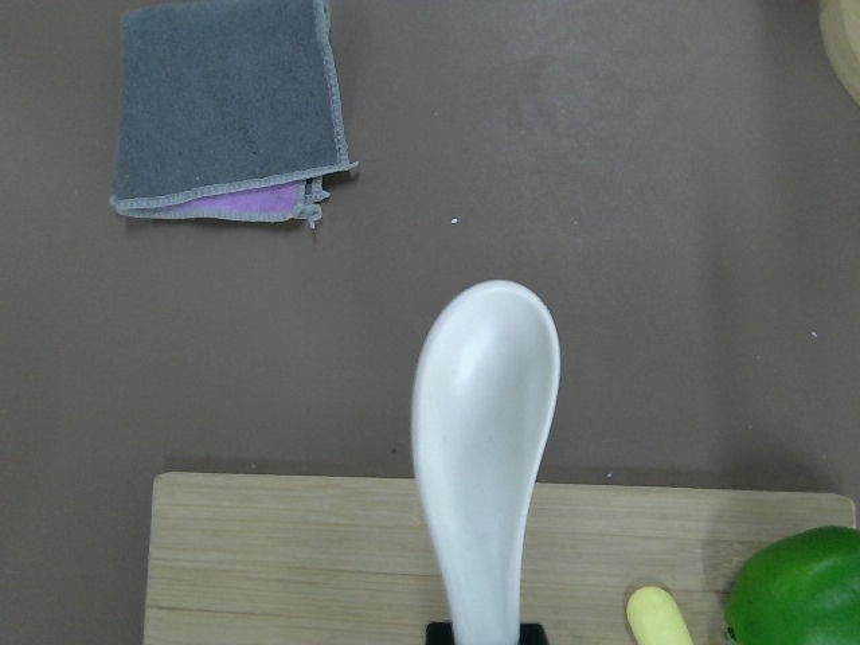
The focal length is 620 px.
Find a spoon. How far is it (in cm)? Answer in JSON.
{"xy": [485, 393], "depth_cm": 15.4}
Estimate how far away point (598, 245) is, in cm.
31.4
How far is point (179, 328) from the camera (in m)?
0.34
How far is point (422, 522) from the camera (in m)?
0.29
